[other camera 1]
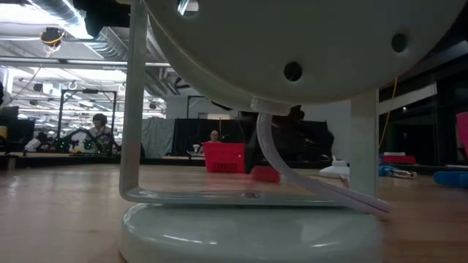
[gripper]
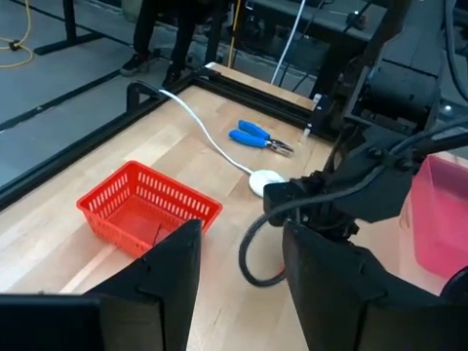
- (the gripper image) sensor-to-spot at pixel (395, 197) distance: 28.1 centimetres.
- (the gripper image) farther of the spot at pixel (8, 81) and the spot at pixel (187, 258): The spot at pixel (8, 81).
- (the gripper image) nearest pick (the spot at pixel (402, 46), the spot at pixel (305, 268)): The spot at pixel (305, 268).
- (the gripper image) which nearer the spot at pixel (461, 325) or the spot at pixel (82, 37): The spot at pixel (461, 325).
